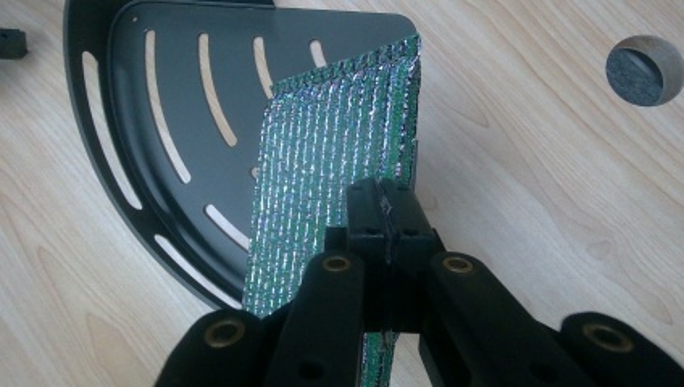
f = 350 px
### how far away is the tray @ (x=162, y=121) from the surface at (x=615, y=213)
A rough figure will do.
The distance is about 31 cm.

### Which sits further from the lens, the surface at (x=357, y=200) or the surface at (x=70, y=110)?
The surface at (x=70, y=110) is farther.

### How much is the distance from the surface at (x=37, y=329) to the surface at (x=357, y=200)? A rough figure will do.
Just about 26 cm.

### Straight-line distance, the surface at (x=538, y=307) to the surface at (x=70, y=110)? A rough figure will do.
Straight line: 35 cm.

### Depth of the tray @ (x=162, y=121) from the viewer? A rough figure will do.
Around 25 cm.

